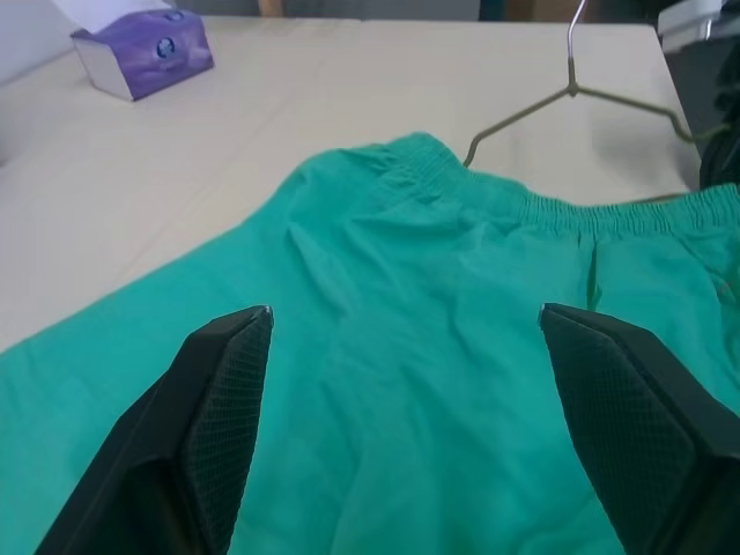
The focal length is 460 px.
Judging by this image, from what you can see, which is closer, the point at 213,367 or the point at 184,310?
the point at 213,367

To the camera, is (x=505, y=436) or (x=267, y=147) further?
(x=267, y=147)

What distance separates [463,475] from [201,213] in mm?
252

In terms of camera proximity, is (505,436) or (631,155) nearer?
(505,436)

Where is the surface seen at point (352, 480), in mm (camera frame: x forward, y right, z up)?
(175, -7, -77)

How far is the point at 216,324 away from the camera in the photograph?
86mm

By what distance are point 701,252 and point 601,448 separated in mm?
221

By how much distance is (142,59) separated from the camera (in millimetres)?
473

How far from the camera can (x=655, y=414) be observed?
2.57 inches

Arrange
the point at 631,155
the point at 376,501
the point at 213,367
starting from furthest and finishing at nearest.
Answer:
the point at 631,155 → the point at 376,501 → the point at 213,367

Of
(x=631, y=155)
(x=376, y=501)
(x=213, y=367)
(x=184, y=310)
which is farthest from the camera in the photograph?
(x=631, y=155)

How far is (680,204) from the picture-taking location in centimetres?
26.7

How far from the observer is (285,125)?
41.5cm

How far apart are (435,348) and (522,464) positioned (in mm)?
63

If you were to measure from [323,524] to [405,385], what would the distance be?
0.211 feet

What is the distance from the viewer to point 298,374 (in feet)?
0.698

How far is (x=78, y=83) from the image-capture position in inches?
20.75

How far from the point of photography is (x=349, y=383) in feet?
0.673

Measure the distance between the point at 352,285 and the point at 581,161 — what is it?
208mm

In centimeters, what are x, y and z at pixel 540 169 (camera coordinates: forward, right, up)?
(33.1, 12.3, 8.2)

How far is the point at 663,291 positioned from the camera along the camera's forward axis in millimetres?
222

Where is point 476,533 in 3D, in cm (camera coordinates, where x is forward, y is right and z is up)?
(15.6, 3.6, -8.7)

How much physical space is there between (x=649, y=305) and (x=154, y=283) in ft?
0.855
